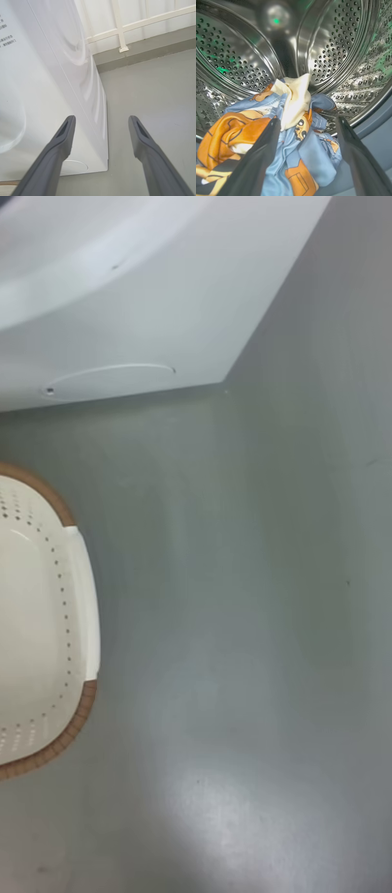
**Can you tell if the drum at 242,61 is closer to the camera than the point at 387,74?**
no

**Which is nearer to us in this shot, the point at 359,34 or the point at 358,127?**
the point at 358,127

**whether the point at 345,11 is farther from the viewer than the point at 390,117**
yes

